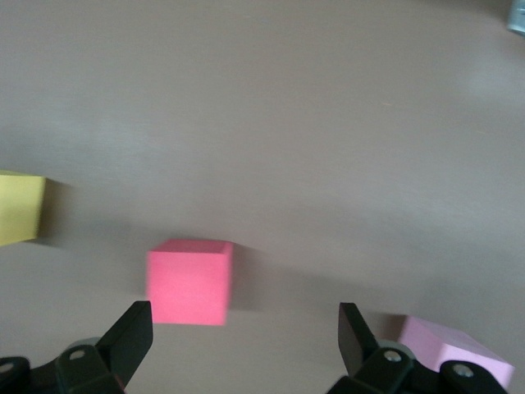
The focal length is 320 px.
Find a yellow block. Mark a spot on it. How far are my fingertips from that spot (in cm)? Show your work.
Where the fingertips would meet: at (245, 320), depth ~ 16.4 cm
Yellow block: at (20, 189), depth ~ 28.1 cm
Forward = object depth - fingertip depth = 28.1 - 16.4 = 11.7 cm
Right of the fingertips ~ -20.7 cm
Down from the fingertips ~ -7.2 cm
Distance = sqrt(forward**2 + right**2 + down**2) = sqrt(11.7**2 + (-20.7)**2 + (-7.2)**2) = 24.8 cm
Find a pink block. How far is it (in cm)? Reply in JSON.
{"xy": [189, 272], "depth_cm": 25.8}
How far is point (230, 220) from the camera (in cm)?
31.6
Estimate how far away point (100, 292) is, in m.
0.316
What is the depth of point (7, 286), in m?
0.313
